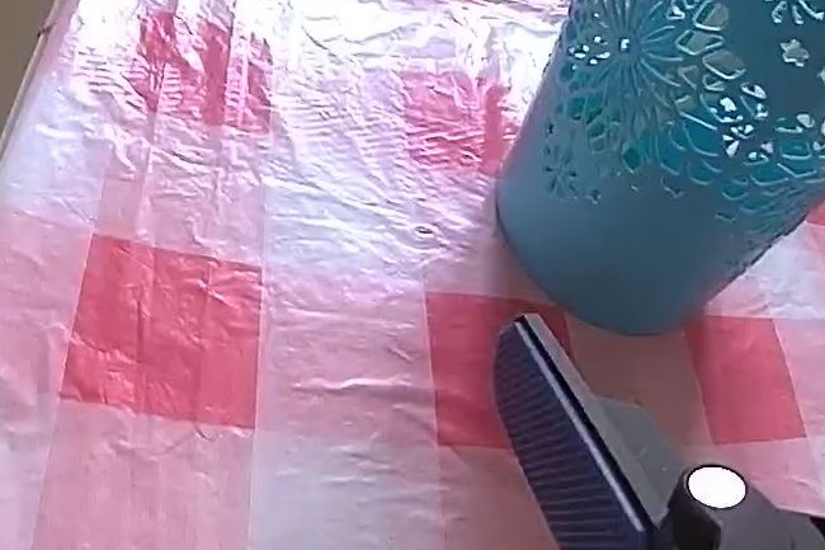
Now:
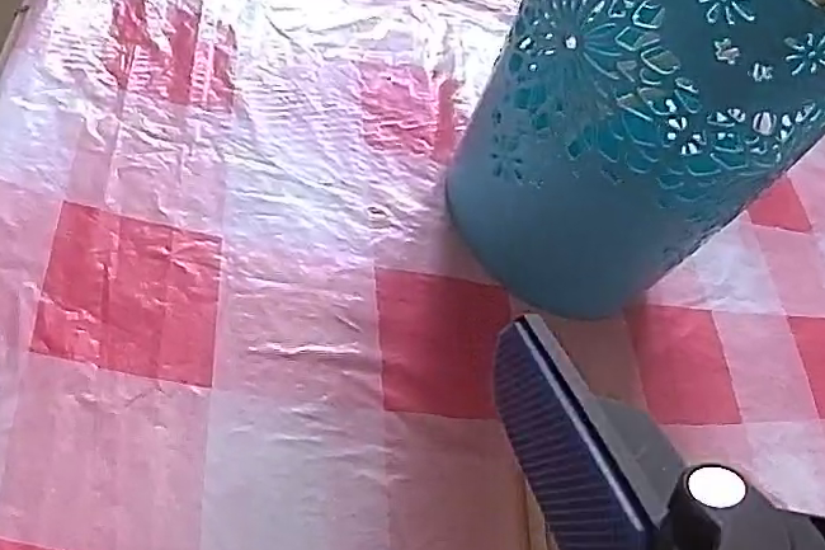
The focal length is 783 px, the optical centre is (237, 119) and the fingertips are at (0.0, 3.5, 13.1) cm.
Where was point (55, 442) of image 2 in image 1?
[90, 493]
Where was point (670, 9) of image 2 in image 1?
[733, 9]
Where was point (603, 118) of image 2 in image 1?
[662, 128]
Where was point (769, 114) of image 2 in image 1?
out of view
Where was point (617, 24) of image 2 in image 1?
[676, 27]
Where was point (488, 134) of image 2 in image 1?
[540, 145]
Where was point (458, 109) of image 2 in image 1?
[506, 118]
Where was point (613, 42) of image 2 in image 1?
[672, 46]
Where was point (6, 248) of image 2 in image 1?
[34, 287]
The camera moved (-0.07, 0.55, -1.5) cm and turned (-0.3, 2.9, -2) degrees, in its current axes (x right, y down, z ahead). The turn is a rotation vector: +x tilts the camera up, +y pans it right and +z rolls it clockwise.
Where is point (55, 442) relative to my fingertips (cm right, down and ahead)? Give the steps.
Match in image 1: (90, 493)
Lens distortion: too large to triangulate
Depth ≈ 19.2 cm
Right of the camera ≈ -4.9 cm
Down from the camera ≈ 8.6 cm
Offset = (right, down, depth) - fingertips = (-4.9, 8.6, 19.2) - (0.0, 3.5, 13.1) = (-4.9, 5.1, 6.1) cm
Would closing now pinch that exact spot? no
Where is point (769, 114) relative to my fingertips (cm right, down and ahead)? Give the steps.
Match in image 1: out of view, so can't triangulate
Depth ≈ 18.1 cm
Right of the camera ≈ 14.8 cm
Down from the camera ≈ -0.1 cm
Offset = (right, down, depth) - fingertips = (14.8, -0.1, 18.1) - (0.0, 3.5, 13.1) = (14.8, -3.6, 5.0) cm
Would closing now pinch that exact spot? no
